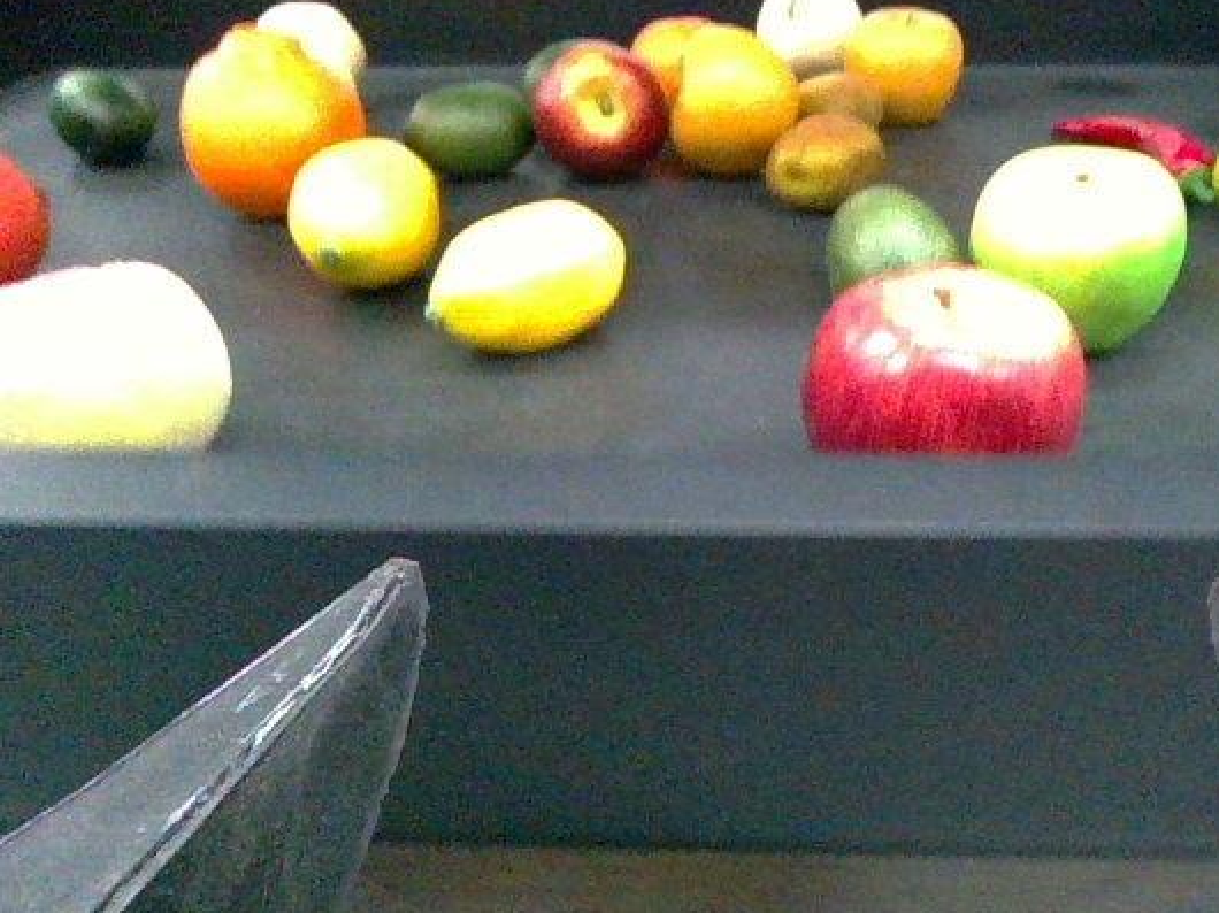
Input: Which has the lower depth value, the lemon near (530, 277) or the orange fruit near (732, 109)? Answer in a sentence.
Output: Between the lemon near (530, 277) and the orange fruit near (732, 109), the one more in the foreground is the lemon.
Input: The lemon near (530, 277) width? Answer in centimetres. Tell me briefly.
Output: The width of the lemon near (530, 277) is 6.1 cm.
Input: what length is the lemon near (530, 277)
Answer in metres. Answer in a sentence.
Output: The span of the lemon near (530, 277) along its longest direction is 0.087 m.
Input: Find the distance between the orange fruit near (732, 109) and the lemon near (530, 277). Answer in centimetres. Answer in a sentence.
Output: The lemon near (530, 277) lies at a distance from the orange fruit near (732, 109) of about 22.7 cm.
